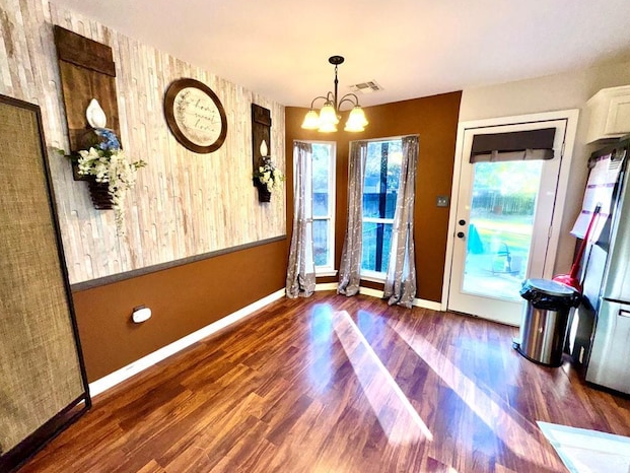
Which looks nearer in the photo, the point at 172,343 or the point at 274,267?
the point at 172,343

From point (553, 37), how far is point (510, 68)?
50 centimetres

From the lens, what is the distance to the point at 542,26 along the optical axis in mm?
1745

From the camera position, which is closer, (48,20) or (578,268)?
(48,20)

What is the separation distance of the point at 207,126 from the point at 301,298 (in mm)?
2332

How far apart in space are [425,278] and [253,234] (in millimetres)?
2155

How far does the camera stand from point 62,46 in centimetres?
160

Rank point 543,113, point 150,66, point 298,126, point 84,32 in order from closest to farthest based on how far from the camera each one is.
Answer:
point 84,32, point 150,66, point 543,113, point 298,126

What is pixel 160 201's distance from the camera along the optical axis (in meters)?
2.17

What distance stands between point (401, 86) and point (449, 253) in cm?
189

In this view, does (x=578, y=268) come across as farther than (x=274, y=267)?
No

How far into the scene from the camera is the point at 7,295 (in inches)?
51.9

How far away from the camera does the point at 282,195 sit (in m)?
3.48

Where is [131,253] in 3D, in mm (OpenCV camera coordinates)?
(-1381, 126, 2015)

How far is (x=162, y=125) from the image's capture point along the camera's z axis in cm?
215

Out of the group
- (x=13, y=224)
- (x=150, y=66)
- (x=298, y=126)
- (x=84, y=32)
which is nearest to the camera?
(x=13, y=224)

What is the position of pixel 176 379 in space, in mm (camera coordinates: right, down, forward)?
(-1075, 1104, 2069)

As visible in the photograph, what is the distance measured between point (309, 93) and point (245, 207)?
1.44m

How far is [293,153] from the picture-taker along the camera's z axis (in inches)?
137

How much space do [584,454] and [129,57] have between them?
376 cm

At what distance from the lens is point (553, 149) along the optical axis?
2503 millimetres

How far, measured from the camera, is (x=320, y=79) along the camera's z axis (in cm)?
257

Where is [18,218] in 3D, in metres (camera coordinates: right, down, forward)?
(-1.51, -0.09, 1.37)
